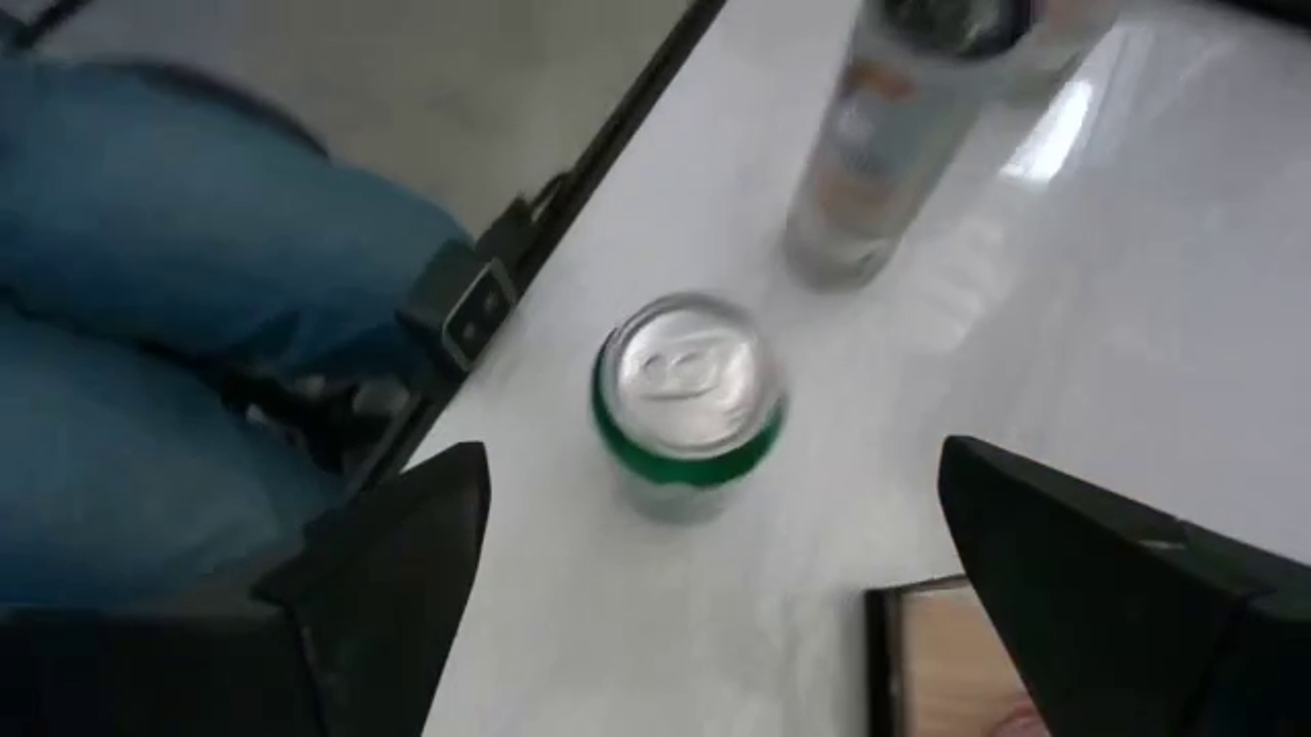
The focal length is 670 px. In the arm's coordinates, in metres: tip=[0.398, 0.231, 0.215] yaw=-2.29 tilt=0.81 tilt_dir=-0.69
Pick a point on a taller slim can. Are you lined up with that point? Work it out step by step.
Taller slim can: pixel (881, 144)
Where the gripper would land, going straight down: (693, 613)
Offset right in the picture: about 0.071 m
Offset up in the picture: about 0.155 m
Picture right, in the arm's axes = (cos(yaw), sin(yaw)) = (cos(-2.29), sin(-2.29)) = (-0.659, -0.752)
Picture up, in the arm's axes = (-sin(yaw), cos(yaw)) = (0.752, -0.659)
Move = offset right * picture right + offset up * picture up = 0.071 * (-0.659, -0.752) + 0.155 * (0.752, -0.659) = (0.070, -0.156) m
Target = tip + move = (0.398, 0.231) + (0.070, -0.156) = (0.468, 0.075) m
Distance to move = sqrt(0.070^2 + (-0.156)^2) = 0.171 m
Lined up (within 0.02 m)? 0.171 >= 0.02, so no
